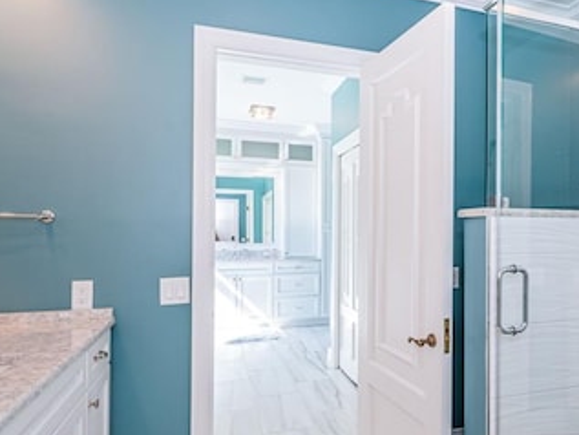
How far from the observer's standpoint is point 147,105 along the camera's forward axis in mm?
2245

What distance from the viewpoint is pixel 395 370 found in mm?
1930

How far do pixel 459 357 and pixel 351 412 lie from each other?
136cm

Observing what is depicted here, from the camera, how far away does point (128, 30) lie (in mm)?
2248

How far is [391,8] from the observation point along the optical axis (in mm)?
2441

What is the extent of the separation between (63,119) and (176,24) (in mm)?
650

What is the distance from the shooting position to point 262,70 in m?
4.15

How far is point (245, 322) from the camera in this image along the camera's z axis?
19.5 feet

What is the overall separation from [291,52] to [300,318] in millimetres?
4232

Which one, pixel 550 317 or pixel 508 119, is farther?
pixel 508 119

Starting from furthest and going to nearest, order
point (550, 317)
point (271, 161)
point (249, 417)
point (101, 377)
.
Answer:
point (271, 161)
point (249, 417)
point (101, 377)
point (550, 317)

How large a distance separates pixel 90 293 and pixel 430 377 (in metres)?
1.50

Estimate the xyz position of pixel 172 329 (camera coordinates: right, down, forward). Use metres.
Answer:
(-0.50, 0.53, 2.22)

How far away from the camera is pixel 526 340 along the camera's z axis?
152cm

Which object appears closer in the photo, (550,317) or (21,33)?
(550,317)

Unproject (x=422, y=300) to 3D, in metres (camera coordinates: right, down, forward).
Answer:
(0.54, 0.33, 1.72)

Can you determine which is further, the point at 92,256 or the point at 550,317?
the point at 92,256

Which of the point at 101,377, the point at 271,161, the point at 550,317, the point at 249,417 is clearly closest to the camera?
the point at 550,317

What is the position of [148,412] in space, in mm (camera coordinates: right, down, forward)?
(-604, 894, 2193)

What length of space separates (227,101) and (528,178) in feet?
12.4

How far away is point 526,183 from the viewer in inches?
79.5

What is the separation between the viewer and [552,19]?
217 cm

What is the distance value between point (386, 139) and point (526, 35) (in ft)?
3.08
